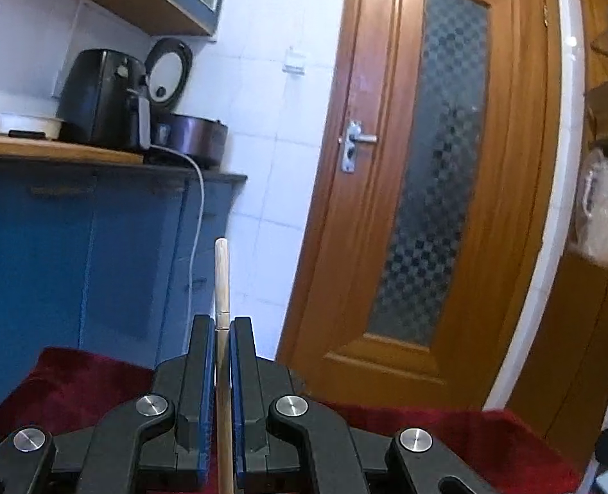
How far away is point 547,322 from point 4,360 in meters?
1.448

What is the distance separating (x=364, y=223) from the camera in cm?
135.5

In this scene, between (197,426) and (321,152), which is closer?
(197,426)

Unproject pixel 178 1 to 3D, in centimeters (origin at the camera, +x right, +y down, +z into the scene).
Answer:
(-37.2, -79.4, 105.6)

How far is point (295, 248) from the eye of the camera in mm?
1436

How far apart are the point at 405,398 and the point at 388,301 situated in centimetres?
38.9

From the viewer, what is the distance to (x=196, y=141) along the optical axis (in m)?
1.203

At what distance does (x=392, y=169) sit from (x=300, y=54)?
53.4 centimetres

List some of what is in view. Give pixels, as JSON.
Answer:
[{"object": "thin wooden chopstick", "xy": [222, 292]}]

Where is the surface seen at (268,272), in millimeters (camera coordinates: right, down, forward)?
(-132, 93, 1464)

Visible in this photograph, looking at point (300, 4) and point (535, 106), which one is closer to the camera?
point (535, 106)

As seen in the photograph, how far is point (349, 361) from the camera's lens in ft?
4.665

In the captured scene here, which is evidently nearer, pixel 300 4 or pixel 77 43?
pixel 77 43

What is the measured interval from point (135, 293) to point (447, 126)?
1.117 m

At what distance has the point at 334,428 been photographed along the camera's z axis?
0.075 metres

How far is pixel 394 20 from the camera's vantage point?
123.0cm

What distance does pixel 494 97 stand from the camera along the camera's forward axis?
4.001ft

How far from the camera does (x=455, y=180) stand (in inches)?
50.83
